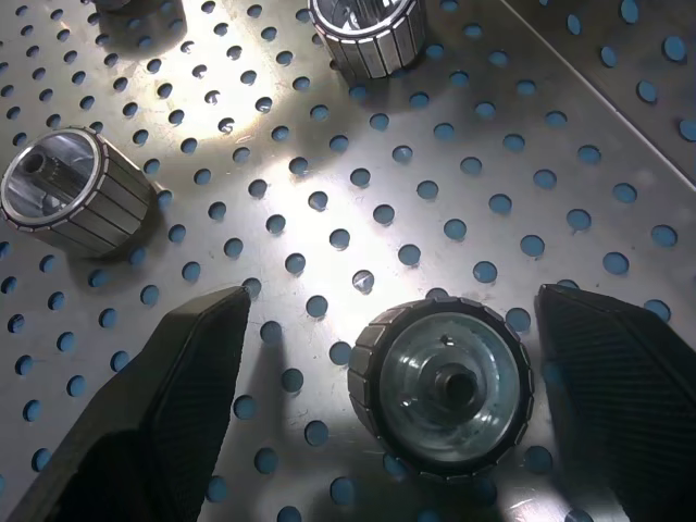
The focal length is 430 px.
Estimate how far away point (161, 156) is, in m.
0.145
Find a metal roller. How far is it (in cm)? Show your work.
Pixel: (73, 193)
Endpoints: (14, 160), (140, 223)
Size in the image = √((140 − 14)² + (223 − 160)²) = 141 px
Actual size ≈ 3.9 cm
Distance = focal length × actual size ÷ size in the image = 430 × 3.9 ÷ 141 = 11.9 cm
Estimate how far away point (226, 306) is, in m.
0.089
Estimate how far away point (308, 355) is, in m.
0.113
